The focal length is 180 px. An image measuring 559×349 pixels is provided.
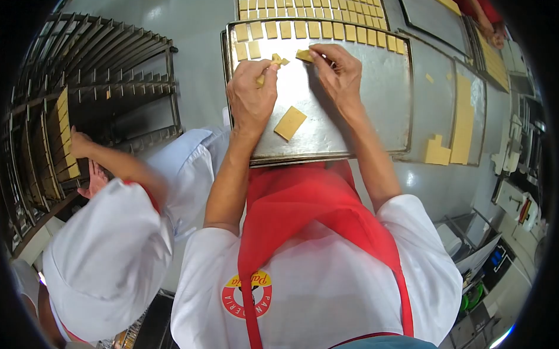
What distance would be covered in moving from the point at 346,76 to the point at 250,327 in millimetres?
364

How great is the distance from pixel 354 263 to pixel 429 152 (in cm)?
56.5

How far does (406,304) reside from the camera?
13.0 cm

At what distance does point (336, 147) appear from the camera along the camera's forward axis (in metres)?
0.409

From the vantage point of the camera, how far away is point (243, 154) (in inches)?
12.14

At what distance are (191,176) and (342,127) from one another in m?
0.416

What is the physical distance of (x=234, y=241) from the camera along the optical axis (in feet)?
0.948

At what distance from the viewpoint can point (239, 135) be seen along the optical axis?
11.71 inches

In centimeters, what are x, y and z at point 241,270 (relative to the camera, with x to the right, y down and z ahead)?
(-4.9, 12.6, 21.2)

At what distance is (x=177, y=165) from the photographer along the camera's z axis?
0.446 meters

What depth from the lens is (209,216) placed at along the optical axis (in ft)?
1.141

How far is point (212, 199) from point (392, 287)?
0.343m

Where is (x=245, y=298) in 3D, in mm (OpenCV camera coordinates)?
(-39, 145, 175)

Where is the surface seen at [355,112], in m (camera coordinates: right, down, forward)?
(0.135, -0.111, 0.291)

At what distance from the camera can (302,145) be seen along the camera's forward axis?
15.61 inches

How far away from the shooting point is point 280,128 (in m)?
0.378
